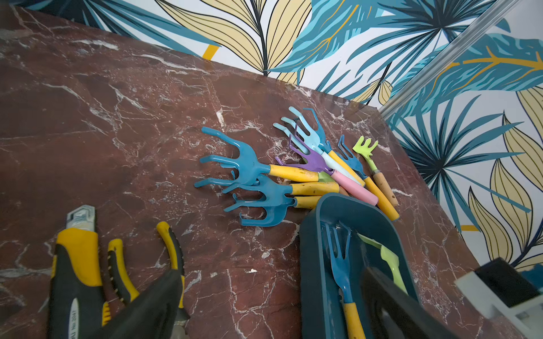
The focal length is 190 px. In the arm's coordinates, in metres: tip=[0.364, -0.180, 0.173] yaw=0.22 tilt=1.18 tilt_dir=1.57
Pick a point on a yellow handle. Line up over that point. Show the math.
Yellow handle: pixel (293, 173)
Going straight down, the gripper lands at: (203, 302)
Offset right in the image ≈ 0.112 m
Offset up in the image ≈ 0.179 m
Image right, in the arm's axes = (cos(yaw), sin(yaw)) = (cos(0.22), sin(0.22)) = (0.976, 0.218)
Image up, in the arm's axes = (-sin(yaw), cos(yaw)) = (-0.218, 0.976)
Move = offset right × image right + offset up × image up = 0.112 × (0.976, 0.218) + 0.179 × (-0.218, 0.976) = (0.070, 0.199) m
New position = tip + move = (0.364, -0.180) + (0.070, 0.199) = (0.434, 0.019) m
Length of the move = √(0.070² + 0.199²) = 0.211 m
Lined up to begin with (within 0.02 m)? 0.211 ≥ 0.02, so no
